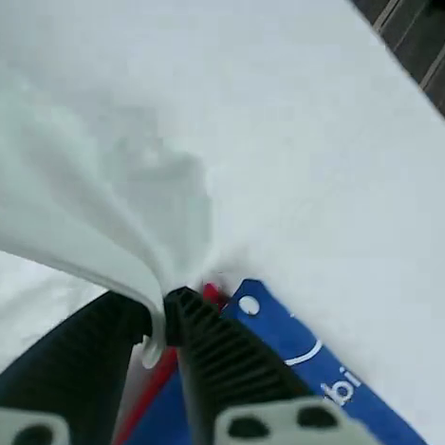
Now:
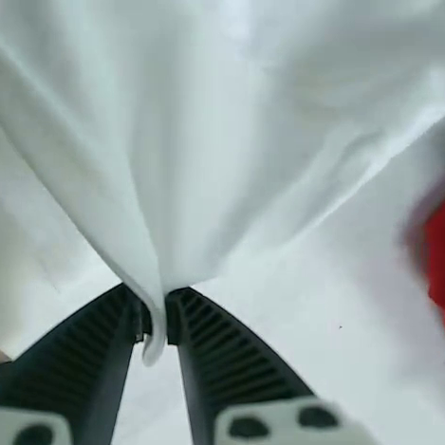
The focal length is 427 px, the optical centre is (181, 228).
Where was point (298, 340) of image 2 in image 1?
out of view
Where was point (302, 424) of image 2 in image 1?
on the gripper
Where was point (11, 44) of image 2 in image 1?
out of view
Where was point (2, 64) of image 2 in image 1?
out of view
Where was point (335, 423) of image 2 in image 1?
on the gripper
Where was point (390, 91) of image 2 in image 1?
hidden
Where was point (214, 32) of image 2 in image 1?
out of view
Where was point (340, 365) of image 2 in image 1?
out of view
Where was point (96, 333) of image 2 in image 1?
on the gripper
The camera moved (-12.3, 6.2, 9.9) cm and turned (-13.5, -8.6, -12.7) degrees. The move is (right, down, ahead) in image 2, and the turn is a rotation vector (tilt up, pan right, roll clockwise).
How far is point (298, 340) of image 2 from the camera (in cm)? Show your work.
Match in image 1: out of view, so can't triangulate
Depth ≈ 18.5 cm
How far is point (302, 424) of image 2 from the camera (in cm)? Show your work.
Match in image 1: it moves with the camera, so can't triangulate
Depth ≈ 7.6 cm
